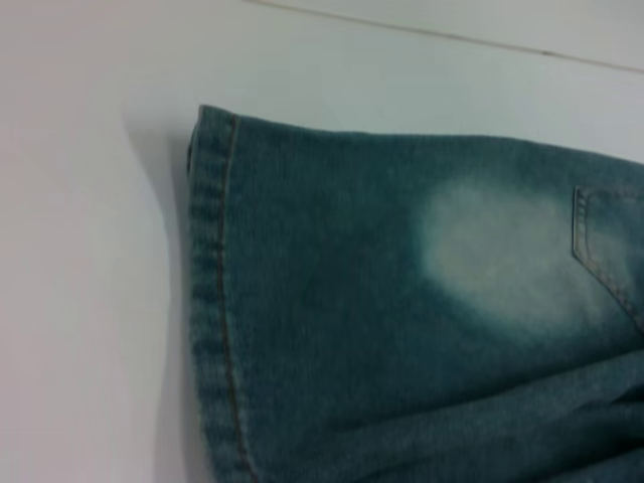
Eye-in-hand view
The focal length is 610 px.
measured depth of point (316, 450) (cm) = 21.4
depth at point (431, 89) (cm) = 40.0
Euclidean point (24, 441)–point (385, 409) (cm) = 13.1
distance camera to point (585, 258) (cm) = 35.8
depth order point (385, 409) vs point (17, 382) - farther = point (385, 409)
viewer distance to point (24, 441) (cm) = 18.8
